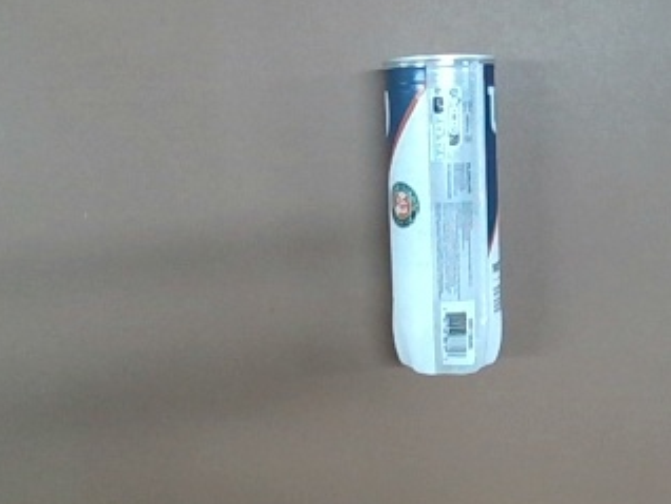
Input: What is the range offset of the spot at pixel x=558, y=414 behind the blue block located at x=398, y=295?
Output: This photo doesn't show any blue block.
Input: How distant is the spot at pixel x=389, y=298 from the spot at pixel x=102, y=323?
Output: around 8.5 inches
Input: How far are the spot at pixel x=288, y=268 and the spot at pixel x=547, y=353 from each other?
Output: around 8.0 inches
Input: how far away is the tennis can from the camera in this shot
Output: around 20.5 inches
